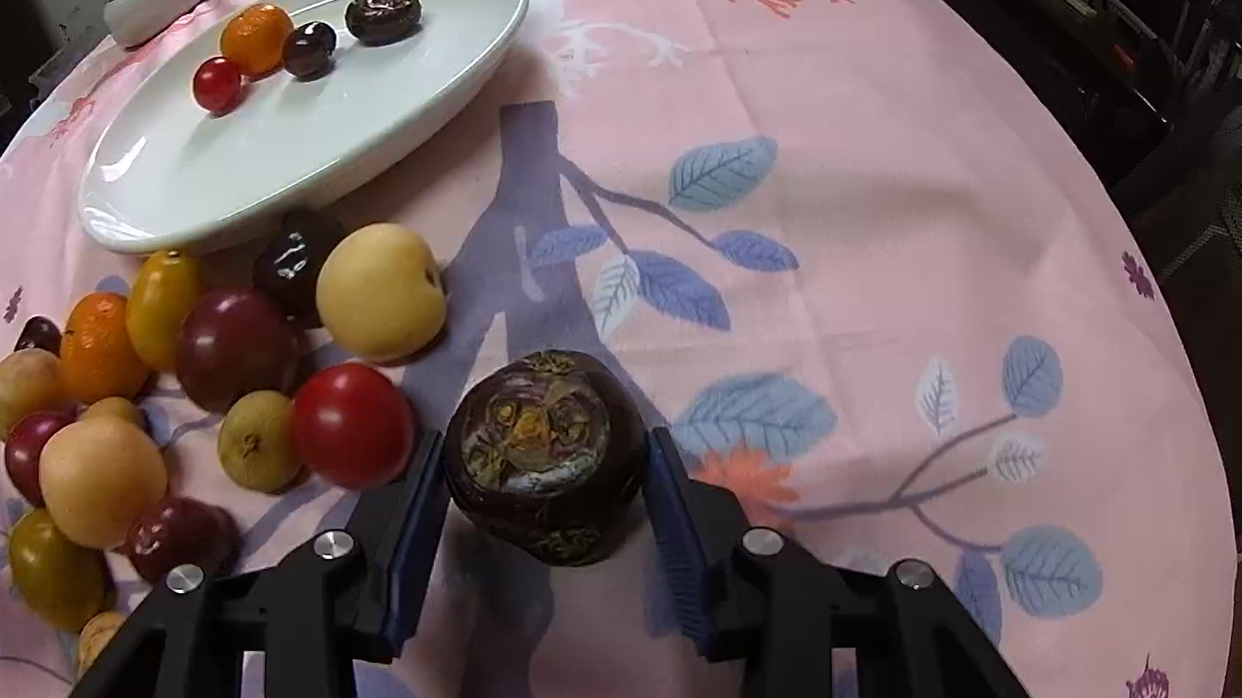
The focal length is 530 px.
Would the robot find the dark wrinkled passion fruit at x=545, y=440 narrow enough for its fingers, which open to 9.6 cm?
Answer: yes
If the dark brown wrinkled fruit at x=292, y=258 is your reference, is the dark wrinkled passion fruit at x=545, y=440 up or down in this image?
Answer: down
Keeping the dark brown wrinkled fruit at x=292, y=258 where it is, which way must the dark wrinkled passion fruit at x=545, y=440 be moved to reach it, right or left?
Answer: left
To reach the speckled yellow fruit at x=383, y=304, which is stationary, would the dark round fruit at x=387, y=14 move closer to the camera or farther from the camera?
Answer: closer
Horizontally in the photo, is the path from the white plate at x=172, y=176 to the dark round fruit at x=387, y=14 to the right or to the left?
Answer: right
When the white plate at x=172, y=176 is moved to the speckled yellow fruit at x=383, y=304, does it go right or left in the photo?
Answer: right
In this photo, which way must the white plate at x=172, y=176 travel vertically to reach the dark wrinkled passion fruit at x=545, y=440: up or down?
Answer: down
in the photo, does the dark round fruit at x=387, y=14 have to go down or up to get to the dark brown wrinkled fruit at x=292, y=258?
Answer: down
